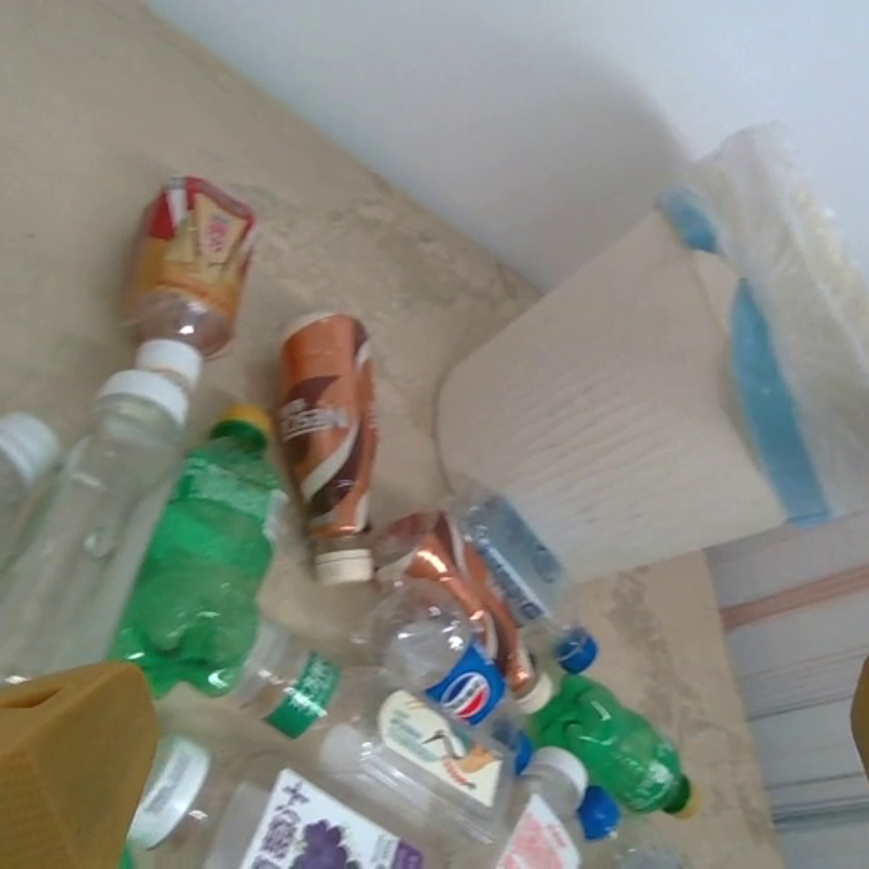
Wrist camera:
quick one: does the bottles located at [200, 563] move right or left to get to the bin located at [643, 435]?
right

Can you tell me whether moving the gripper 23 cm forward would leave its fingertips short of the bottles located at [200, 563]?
no

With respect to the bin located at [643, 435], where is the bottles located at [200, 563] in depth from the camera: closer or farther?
closer

